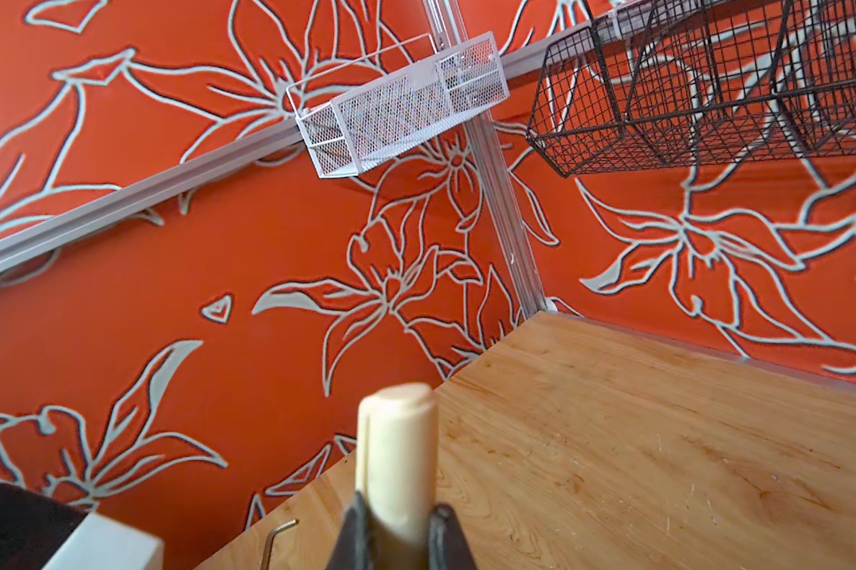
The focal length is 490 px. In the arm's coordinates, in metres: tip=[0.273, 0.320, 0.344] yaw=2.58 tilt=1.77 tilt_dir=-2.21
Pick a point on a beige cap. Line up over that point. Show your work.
Beige cap: at (396, 457)
Spot straight below the gripper: (395, 530)
Error right in the image ≈ 0.008 m
Error up in the image ≈ -0.007 m (measured parallel to the ground, though from here the point appears above the landing spot)
Image right, in the arm's axes = (cos(yaw), sin(yaw)) = (cos(2.58), sin(2.58)) = (-0.846, 0.533)
Image up, in the arm's axes = (-sin(yaw), cos(yaw)) = (-0.533, -0.846)
Move = error right · image right + error up · image up = 0.008 · (-0.846, 0.533) + (-0.007) · (-0.533, -0.846) = (-0.003, 0.010) m
New position = tip + move = (0.273, 0.320) + (-0.003, 0.010) = (0.270, 0.330) m
Length of the move = √((-0.003)² + 0.010²) = 0.010 m
Lined up before moving (within 0.02 m)? 0.010 < 0.02, so yes
